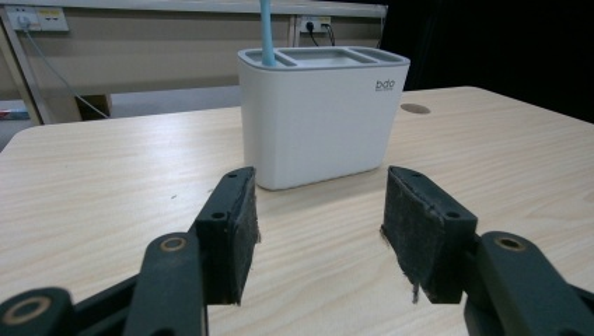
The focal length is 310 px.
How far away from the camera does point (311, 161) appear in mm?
275

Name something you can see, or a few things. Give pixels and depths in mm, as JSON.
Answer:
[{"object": "holder", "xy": [322, 115], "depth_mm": 253}, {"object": "light blue handle", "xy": [268, 31], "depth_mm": 216}]

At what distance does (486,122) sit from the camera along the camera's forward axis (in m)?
0.48

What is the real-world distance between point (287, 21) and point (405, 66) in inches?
56.28

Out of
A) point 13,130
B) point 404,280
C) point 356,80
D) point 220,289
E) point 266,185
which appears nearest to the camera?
point 220,289

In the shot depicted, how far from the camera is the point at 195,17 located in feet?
4.46

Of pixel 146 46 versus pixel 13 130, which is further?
pixel 13 130

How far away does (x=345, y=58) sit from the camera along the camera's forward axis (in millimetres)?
308

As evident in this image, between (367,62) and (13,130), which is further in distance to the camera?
(13,130)

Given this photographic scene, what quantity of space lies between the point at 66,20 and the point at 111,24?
0.15 m

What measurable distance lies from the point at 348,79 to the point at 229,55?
1.41m

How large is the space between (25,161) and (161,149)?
0.12 m

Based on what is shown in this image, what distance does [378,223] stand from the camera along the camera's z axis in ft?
0.83

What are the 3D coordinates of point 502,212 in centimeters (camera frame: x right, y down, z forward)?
(18.8, 4.0, 27.7)

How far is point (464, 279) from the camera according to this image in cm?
7.1

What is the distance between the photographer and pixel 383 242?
0.761 feet

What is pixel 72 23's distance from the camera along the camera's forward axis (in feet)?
3.90

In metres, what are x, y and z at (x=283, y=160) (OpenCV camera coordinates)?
(-0.011, -0.007, 0.261)
